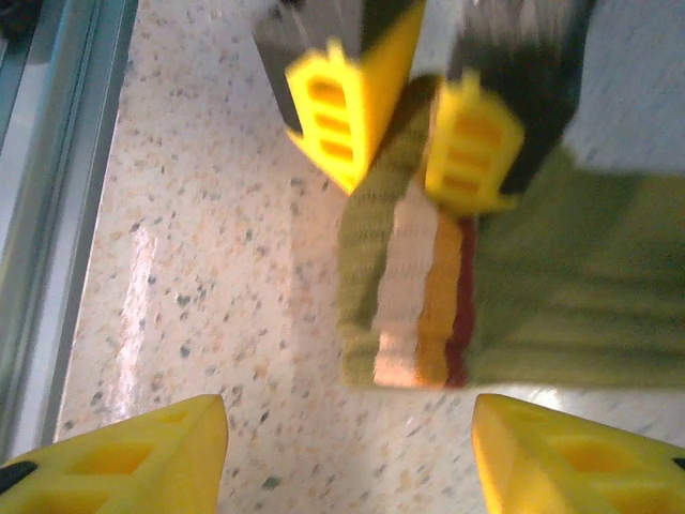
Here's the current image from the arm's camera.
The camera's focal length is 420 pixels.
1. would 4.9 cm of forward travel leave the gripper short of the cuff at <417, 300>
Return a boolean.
False
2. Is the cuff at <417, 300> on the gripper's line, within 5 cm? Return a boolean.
True
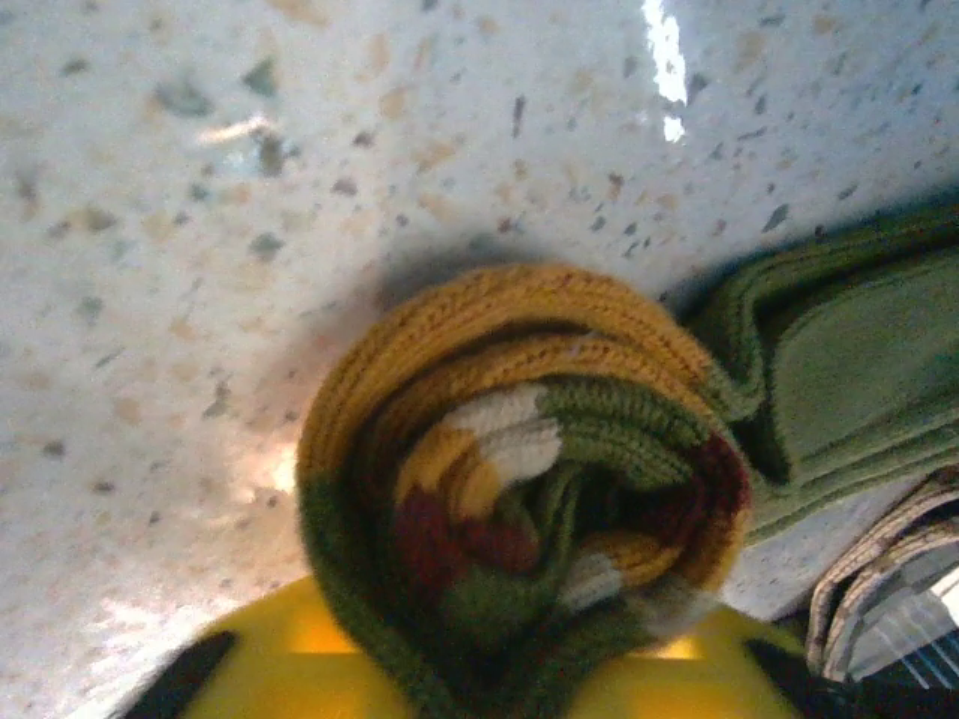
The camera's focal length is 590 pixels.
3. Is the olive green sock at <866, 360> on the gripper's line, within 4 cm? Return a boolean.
False
